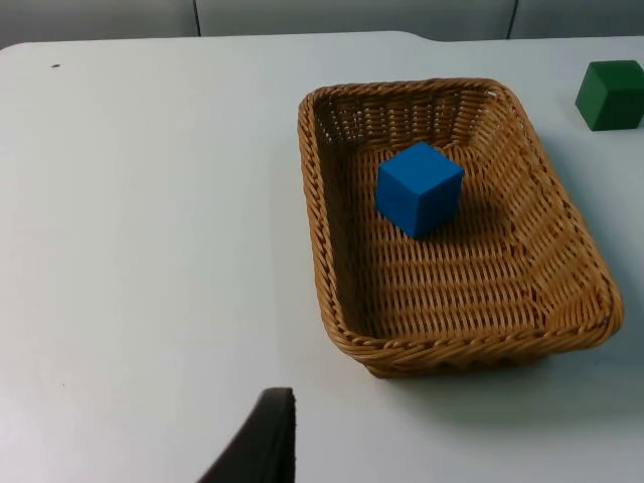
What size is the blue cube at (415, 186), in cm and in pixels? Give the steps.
True size ≈ 7.7 cm
Opposite edges: (384, 161), (451, 215)
Size in pixels = sqrt((451 - 384)^2 + (215 - 161)^2) = 86 px
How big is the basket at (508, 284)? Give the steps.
True size ≈ 19.9 cm
Opposite edges: (311, 239), (575, 207)
Size in pixels = sqrt((575 - 311)^2 + (239 - 207)^2) = 266 px
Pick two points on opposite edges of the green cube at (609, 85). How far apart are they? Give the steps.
True size ≈ 6.7 cm
Opposite edges: (609, 61), (609, 129)
Size in pixels = 129 - 61 = 68 px
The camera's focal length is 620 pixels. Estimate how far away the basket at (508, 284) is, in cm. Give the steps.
Distance = focal length * true size / size in pixels = 620 * 19.9 / 266 = 46.4 cm
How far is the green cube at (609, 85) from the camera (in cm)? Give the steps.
Distance = focal length * true size / size in pixels = 620 * 6.7 / 68 = 61.1 cm
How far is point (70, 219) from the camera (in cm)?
55.1
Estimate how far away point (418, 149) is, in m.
0.517
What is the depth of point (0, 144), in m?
0.620
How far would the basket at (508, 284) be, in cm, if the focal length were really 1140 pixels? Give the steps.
Distance = focal length * true size / size in pixels = 1140 * 19.9 / 266 = 85.3 cm
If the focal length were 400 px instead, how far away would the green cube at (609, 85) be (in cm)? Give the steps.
Distance = focal length * true size / size in pixels = 400 * 6.7 / 68 = 39.4 cm
